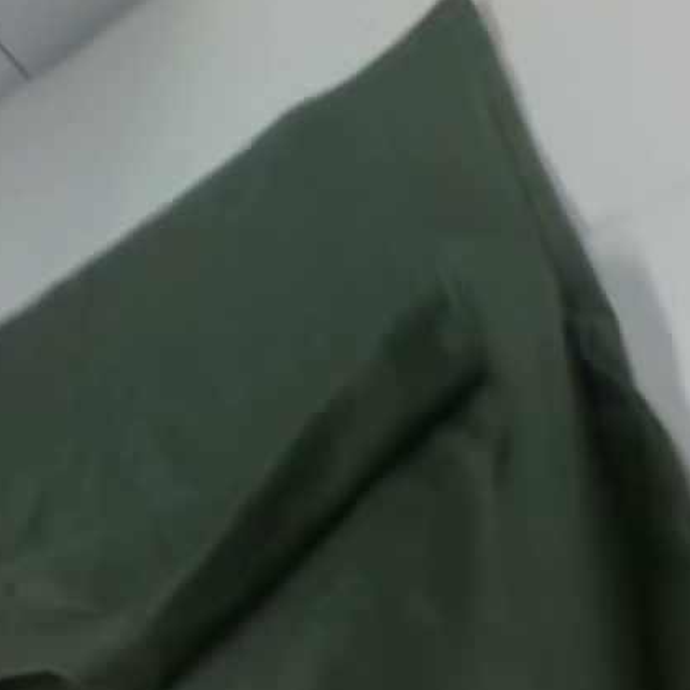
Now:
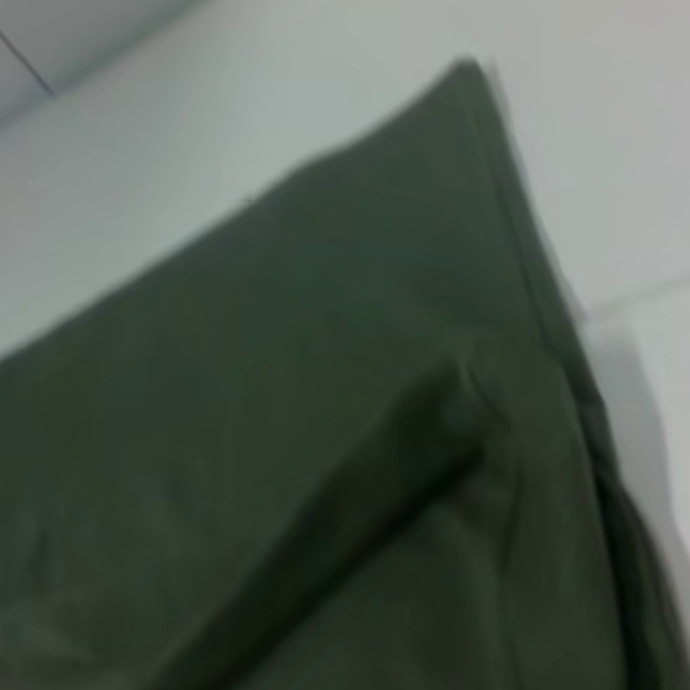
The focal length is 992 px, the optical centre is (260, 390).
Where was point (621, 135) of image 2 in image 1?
[619, 50]
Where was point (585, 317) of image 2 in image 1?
[590, 229]
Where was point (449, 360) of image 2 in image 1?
[449, 284]
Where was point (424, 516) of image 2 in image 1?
[429, 437]
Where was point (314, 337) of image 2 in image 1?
[310, 276]
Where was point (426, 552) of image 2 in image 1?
[431, 472]
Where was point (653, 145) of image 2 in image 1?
[652, 56]
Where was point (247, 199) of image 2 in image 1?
[237, 151]
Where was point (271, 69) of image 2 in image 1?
[258, 26]
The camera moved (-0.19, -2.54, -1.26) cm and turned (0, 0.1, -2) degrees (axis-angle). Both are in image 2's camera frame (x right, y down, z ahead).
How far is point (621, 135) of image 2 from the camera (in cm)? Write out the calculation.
Same point in image 1: (619, 50)
Lens distortion: small
Without the rotation = (619, 50) rotated by (0, -0.1, 2) degrees = (629, 63)
Disparity in y = 63 - 135 = -72 px
Pixels from centre = 63 - 390 = -327 px
Depth = (focal length · move down - pixels from centre · move ahead) / disparity = (992 · (-2.54) - (-327) · (-1.26)) / (-72) = (-2519.68 - 412.02) / (-72) = -2931.7 / (-72) = 40.7 cm
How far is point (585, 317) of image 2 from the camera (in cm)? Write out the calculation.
Same point in image 1: (590, 229)
Lens distortion: small
Without the rotation = (590, 229) rotated by (0, -0.1, 2) degrees = (593, 241)
Disparity in y = 241 - 317 = -76 px
Pixels from centre = 241 - 390 = -149 px
Depth = (focal length · move down - pixels from centre · move ahead) / disparity = (992 · (-2.54) - (-149) · (-1.26)) / (-76) = (-2519.68 - 187.74) / (-76) = -2707.42 / (-76) = 35.6 cm
